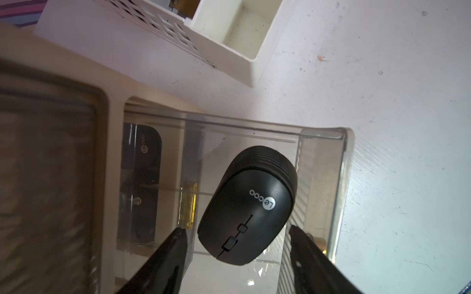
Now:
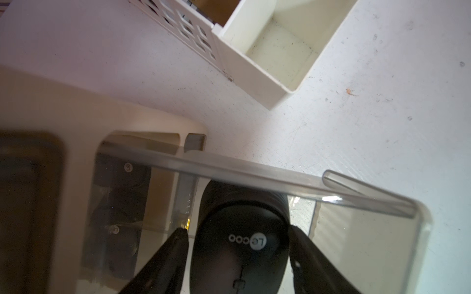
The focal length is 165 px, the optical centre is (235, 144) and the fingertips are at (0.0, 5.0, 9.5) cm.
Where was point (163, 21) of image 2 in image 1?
[151, 27]
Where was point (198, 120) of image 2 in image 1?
[193, 107]
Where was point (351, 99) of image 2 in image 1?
[323, 65]
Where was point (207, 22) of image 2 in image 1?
[179, 18]
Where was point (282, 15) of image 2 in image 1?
[249, 1]
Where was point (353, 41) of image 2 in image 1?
[318, 13]
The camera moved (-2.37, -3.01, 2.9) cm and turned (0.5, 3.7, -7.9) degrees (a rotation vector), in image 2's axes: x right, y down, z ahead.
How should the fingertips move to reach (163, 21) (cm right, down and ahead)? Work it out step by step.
Same point in image 1: (151, 27)
Lens distortion: small
Corrected for the turn = (151, 27) rotated by (-0.5, -3.7, 7.9) degrees = (155, 14)
Parallax in x = 155 - 163 = -8 px, too small to triangulate
Estimated depth ~ 18.2 cm
Right of the camera ~ -8.0 cm
Down from the camera ~ -12.8 cm
Offset = (right, down, depth) - fingertips = (-8.0, -12.8, 18.2) - (0.0, 5.0, 9.5) = (-8.0, -17.8, 8.7) cm
Would the fingertips close on that exact spot? no
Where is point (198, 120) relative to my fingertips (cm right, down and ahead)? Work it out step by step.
Same point in image 1: (193, 107)
Lens distortion: small
Corrected for the turn = (193, 107) rotated by (-0.5, -3.7, 7.9) degrees = (187, 102)
Parallax in y = 102 - 120 = -18 px
Pixels from centre = 102 - 144 = -42 px
Depth = (focal length * move down - pixels from centre * move ahead) / parallax = (165 * (-3.01) - (-42) * 2.9) / (-18) = (-496.65 - (-121.8)) / (-18) = -374.85 / (-18) = 20.8 cm
Right of the camera ~ -4.7 cm
Down from the camera ~ -2.8 cm
Offset = (right, down, depth) - fingertips = (-4.7, -2.8, 20.8) - (0.0, 5.0, 9.5) = (-4.7, -7.8, 11.3) cm
Would the fingertips close on that exact spot? no
